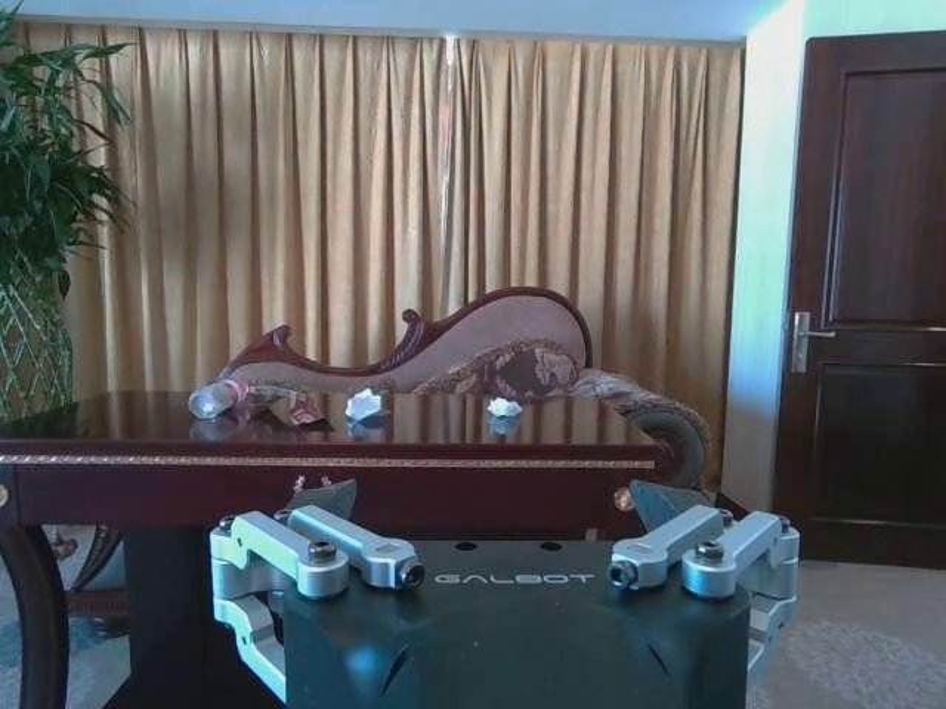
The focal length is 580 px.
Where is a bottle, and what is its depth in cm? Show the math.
Position in the image: (222, 395)
Edges: (190, 411), (244, 384)
Apparent span = √((244 - 190)² + (411 - 384)²) = 60 px
Real span ≈ 12.7 cm
Distance = focal length · real span / apparent span = 580 · 12.7 / 60 = 122.8 cm
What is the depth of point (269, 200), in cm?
302.9
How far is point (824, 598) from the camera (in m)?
2.031
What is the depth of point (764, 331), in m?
2.488
